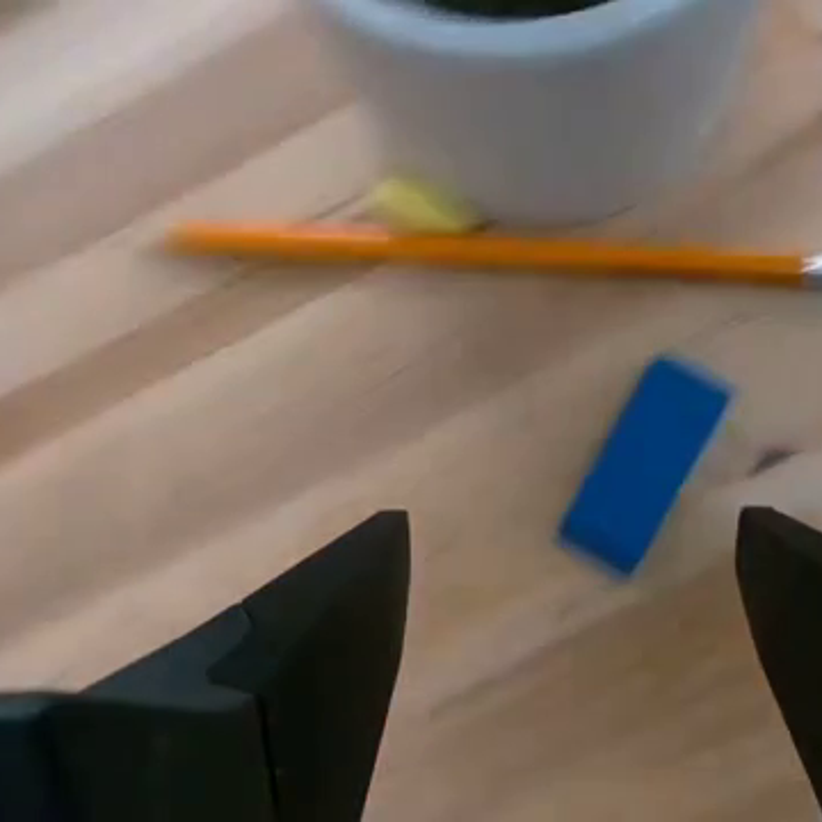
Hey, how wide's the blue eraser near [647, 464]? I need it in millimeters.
Somewhere near 19 millimeters.
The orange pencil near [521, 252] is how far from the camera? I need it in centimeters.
Roughly 17.5 centimeters.
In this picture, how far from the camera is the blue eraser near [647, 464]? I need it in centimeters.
16.8 centimeters or so.
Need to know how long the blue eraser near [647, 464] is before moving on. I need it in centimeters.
Estimated 5.0 centimeters.
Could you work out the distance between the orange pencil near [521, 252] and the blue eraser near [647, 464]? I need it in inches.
roughly 2.3 inches
